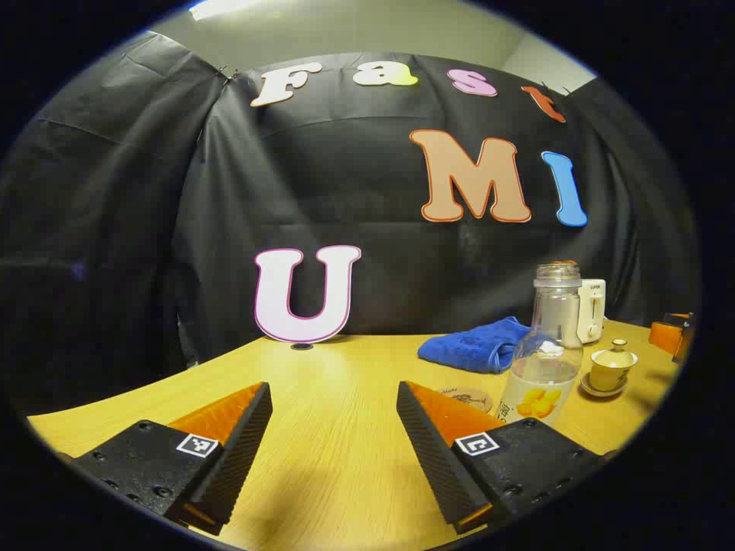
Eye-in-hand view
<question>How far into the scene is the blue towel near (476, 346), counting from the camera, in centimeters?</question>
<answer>About 42.0 cm.</answer>
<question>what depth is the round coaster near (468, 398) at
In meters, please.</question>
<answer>About 0.283 m.</answer>
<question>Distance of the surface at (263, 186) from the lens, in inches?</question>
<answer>About 27.6 in.</answer>
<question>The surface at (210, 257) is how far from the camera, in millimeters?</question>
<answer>About 660 mm.</answer>
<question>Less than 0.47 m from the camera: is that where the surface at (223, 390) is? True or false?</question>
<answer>True.</answer>
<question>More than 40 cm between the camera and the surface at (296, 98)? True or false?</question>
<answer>True.</answer>
